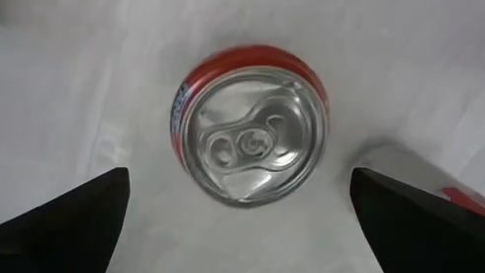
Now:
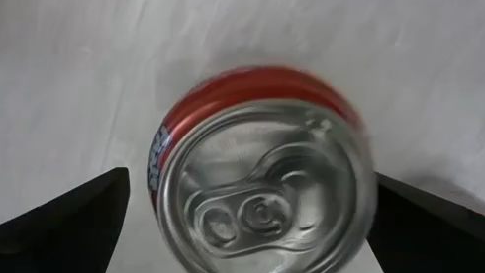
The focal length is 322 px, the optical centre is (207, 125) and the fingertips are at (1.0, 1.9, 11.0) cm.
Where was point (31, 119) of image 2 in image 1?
[48, 87]
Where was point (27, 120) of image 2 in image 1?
[44, 88]
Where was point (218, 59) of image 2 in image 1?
[211, 41]
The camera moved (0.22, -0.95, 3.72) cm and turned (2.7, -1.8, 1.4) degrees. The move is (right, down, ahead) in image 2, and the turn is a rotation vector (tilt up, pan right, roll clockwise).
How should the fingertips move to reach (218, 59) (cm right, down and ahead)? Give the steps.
Same point in image 1: (211, 41)
Lens distortion: small
Corrected for the turn = (211, 41) rotated by (-2.7, 1.8, -1.4) degrees = (219, 57)
Shift in y = 57 − 59 = -2 px, too small to triangulate
Estimated depth ≈ 18.6 cm
Right of the camera = (x − centre x) × depth / focal length = (218 − 207) × 18.6 / 322 = 0.6 cm
Down from the camera = (y − centre y) × depth / focal length = (59 − 125) × 18.6 / 322 = -3.8 cm
Offset = (right, down, depth) − fingertips = (0.6, -3.8, 18.6) − (1.0, 1.9, 11.0) = (-0.4, -5.7, 7.6) cm
Between the fingers? no
